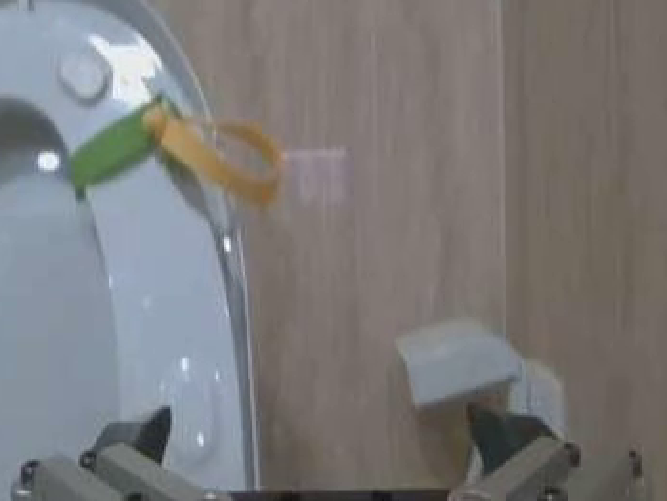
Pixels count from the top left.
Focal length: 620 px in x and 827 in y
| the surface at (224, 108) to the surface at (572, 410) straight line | 46.0 centimetres |
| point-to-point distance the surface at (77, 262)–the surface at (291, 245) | 32.5 centimetres |
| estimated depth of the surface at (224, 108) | 74.6 centimetres |
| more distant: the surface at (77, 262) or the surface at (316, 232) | the surface at (316, 232) |
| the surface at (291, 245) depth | 75.3 centimetres |
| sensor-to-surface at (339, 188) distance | 75.7 centimetres |
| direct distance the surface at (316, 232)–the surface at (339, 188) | 4.9 centimetres |
